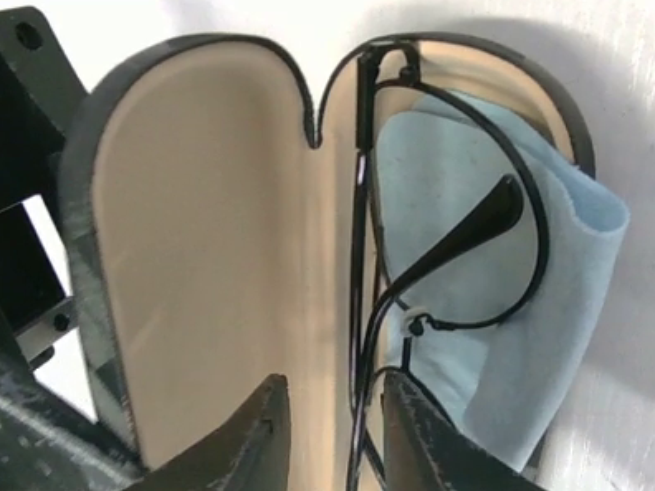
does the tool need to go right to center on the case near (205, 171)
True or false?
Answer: False.
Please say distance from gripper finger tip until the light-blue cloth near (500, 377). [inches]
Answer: Estimated at 1.5 inches.
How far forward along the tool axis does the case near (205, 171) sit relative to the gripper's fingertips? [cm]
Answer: Still 0.9 centimetres.
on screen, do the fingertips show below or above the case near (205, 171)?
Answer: In the image, the fingertips are below the case near (205, 171).
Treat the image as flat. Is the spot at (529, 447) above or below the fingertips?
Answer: In the image, the spot at (529, 447) is below the fingertips.
